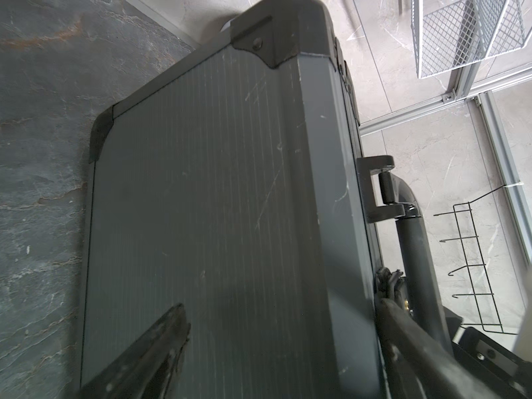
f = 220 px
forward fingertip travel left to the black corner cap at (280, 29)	6.8 cm
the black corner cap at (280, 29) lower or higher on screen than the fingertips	higher
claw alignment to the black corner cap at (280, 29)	0.0 cm right; 10.5 cm up
